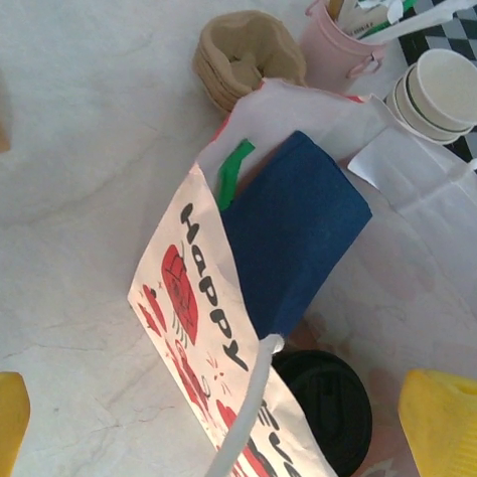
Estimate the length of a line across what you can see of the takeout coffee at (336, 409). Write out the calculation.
True size ≈ 8.3 cm
Edges: (303, 350), (365, 458)
Size in pixels = sqrt((365 - 303)^2 + (458 - 350)^2) = 125 px
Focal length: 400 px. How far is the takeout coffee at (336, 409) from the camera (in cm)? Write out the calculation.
Depth = focal length * true size / size in pixels = 400 * 8.3 / 125 = 26.6 cm
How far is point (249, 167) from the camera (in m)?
0.23
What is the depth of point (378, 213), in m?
0.24
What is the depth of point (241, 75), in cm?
45.1
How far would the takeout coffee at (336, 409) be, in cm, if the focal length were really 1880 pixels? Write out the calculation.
Depth = focal length * true size / size in pixels = 1880 * 8.3 / 125 = 124.8 cm
